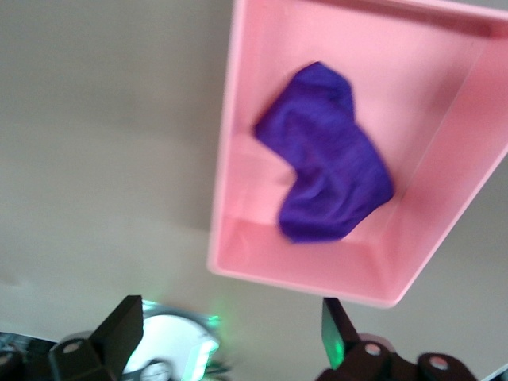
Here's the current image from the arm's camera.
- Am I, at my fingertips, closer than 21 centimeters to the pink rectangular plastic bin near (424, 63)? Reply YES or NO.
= NO.
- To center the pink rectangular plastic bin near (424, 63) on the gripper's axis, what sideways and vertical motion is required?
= Right: 18.4 centimeters and up: 17.2 centimeters.
